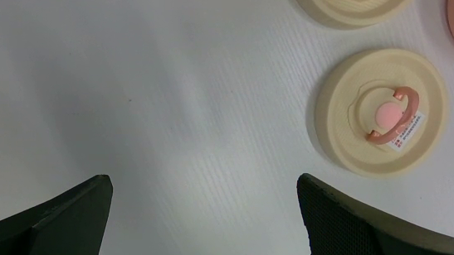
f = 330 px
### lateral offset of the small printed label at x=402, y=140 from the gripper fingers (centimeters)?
About 17.9 cm right, I think.

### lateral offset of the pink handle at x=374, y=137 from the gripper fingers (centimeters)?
About 15.1 cm right, I think.

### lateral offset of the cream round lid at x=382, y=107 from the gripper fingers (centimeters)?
About 15.6 cm right, I think.

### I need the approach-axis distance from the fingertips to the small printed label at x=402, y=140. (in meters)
Approx. 0.105 m.

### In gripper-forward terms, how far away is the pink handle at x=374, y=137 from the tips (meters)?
0.104 m.

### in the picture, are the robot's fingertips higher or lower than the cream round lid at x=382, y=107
The robot's fingertips are lower in the picture.

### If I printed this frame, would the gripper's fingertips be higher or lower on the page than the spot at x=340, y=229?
The gripper's fingertips are higher in the frame.

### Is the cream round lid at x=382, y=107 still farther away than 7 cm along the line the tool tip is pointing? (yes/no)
Yes

